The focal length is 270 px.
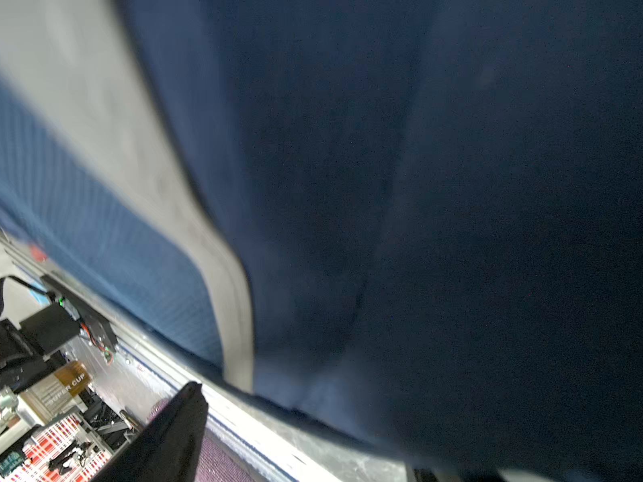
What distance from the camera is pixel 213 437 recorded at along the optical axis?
0.353 meters

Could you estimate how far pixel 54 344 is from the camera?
389 millimetres

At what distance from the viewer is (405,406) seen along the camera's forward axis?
0.289 feet

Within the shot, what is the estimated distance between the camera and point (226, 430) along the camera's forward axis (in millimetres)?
331

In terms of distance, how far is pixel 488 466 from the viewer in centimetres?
10.7

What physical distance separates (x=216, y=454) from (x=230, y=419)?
7.9 centimetres

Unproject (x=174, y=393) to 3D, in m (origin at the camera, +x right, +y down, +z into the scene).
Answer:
(-0.204, 0.197, 0.360)

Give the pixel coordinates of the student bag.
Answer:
[473,209]

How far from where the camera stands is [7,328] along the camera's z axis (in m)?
0.362

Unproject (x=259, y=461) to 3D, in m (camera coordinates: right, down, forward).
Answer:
(-0.075, 0.248, 0.321)

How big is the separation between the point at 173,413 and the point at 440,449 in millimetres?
70

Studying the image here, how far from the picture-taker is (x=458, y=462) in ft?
0.207

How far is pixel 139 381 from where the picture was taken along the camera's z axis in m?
0.434

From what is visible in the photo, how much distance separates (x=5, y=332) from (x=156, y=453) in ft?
1.685
